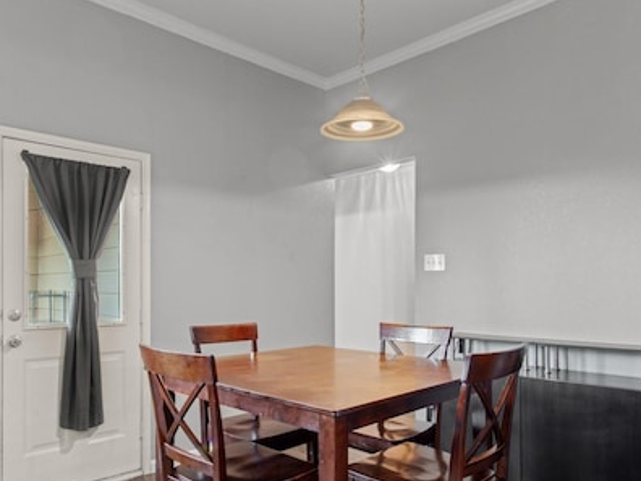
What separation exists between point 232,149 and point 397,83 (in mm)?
1382

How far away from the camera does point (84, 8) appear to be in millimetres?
3291

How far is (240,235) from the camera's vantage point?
162 inches

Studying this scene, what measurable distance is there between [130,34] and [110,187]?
103cm

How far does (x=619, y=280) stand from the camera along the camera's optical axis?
3108mm

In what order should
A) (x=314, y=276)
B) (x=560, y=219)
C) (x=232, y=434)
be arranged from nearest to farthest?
(x=232, y=434) < (x=560, y=219) < (x=314, y=276)

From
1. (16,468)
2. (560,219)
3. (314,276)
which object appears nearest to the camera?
(16,468)

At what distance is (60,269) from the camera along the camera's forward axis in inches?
120

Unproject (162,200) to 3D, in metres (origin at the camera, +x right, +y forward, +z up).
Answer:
(-1.08, 3.61, 0.27)

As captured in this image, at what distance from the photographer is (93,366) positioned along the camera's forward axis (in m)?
3.05

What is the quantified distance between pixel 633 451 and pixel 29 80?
371cm

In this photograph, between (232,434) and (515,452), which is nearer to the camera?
(232,434)

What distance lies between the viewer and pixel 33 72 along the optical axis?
304cm

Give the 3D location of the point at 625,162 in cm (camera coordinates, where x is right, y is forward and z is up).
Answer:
(169, 315, 42)

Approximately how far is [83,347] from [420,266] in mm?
2400

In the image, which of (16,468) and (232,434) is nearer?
(232,434)

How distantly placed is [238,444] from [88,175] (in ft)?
6.46

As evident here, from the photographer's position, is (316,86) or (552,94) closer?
(552,94)

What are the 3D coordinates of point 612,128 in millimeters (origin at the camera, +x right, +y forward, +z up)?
(1644, 3214, 622)

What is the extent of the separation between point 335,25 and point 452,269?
74.3 inches

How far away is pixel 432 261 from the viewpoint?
3.97 meters

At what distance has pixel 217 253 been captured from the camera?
394cm

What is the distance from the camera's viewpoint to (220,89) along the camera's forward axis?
159 inches
